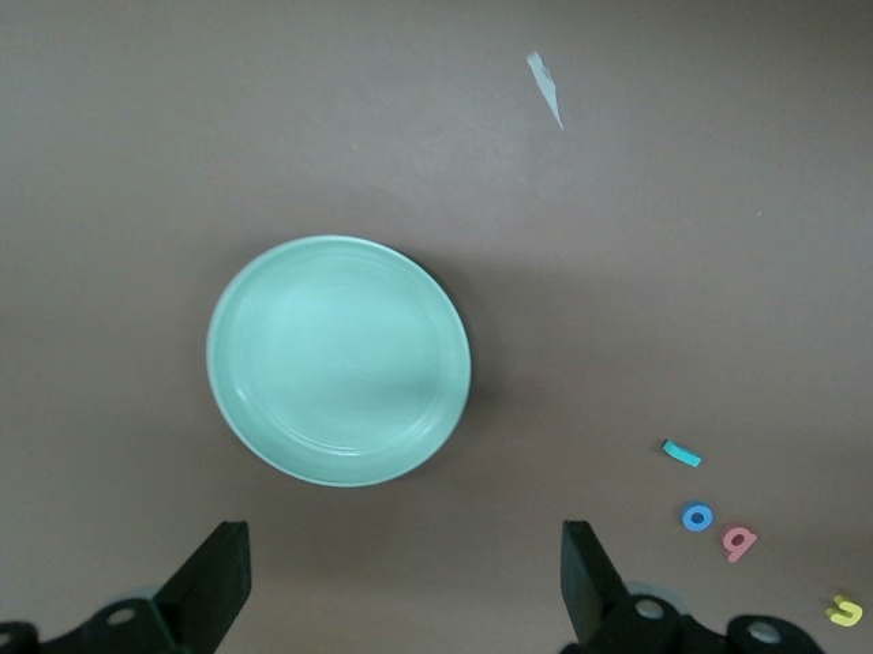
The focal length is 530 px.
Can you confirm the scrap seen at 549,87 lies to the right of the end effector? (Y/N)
Y
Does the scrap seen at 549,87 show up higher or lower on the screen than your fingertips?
higher
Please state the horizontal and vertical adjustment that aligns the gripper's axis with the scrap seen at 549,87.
right by 3.4 inches, up by 8.5 inches
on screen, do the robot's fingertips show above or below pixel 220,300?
below
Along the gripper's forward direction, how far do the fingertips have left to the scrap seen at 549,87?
9.0 inches
